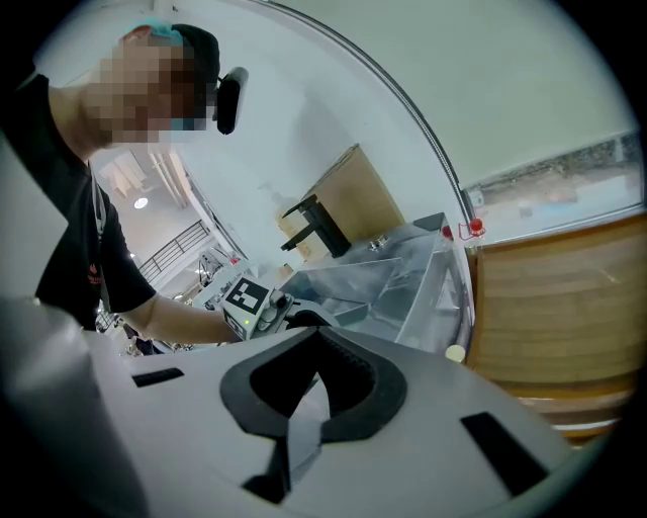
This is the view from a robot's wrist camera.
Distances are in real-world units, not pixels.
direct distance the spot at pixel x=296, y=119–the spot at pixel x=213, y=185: 144.3 centimeters
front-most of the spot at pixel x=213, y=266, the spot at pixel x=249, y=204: the spot at pixel x=249, y=204
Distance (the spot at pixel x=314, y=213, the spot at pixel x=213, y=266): 169.0 centimeters
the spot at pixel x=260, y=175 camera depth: 64.5 centimeters
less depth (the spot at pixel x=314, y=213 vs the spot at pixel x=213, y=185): the spot at pixel x=314, y=213
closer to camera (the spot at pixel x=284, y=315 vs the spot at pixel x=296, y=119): the spot at pixel x=284, y=315
